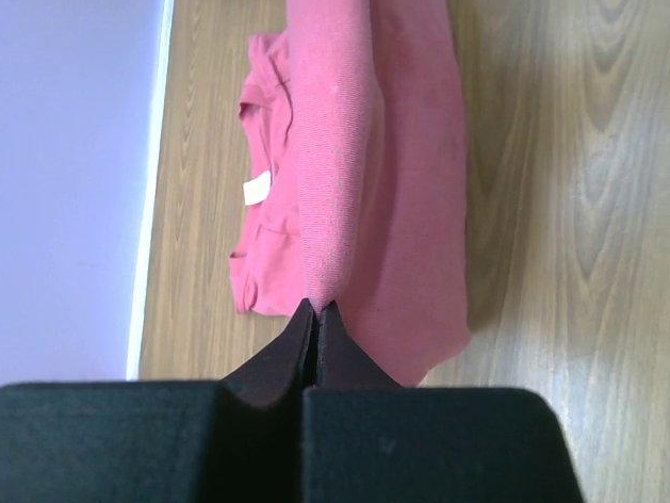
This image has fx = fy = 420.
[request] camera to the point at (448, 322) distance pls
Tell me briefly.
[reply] About 22 cm.
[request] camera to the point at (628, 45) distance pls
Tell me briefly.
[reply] About 24 cm.
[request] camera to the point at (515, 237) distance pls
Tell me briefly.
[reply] About 28 cm.
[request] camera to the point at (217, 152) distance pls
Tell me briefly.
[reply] About 49 cm.
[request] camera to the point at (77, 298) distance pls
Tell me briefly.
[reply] About 54 cm.
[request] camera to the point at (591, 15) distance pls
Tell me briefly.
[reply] About 26 cm.
